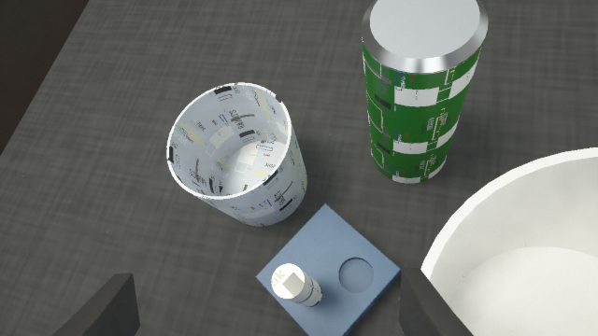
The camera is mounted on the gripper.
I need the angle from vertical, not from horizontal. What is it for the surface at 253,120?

4 degrees

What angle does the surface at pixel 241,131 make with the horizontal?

86 degrees

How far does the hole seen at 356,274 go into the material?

0.006 metres

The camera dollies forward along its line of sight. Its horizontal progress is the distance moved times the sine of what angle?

27 degrees

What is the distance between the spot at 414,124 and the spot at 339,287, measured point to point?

0.109 metres

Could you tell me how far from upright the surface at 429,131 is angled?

0 degrees

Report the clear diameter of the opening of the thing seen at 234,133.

0.076 metres

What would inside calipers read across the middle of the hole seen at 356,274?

0.022 metres

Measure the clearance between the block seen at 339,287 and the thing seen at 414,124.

0.046 metres

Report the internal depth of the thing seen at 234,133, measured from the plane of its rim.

0.068 metres

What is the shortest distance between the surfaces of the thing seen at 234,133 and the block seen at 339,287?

0.018 metres

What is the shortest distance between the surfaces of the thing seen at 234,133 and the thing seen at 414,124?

0.046 metres

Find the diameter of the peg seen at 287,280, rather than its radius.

0.017 metres

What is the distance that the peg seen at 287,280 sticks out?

0.057 metres

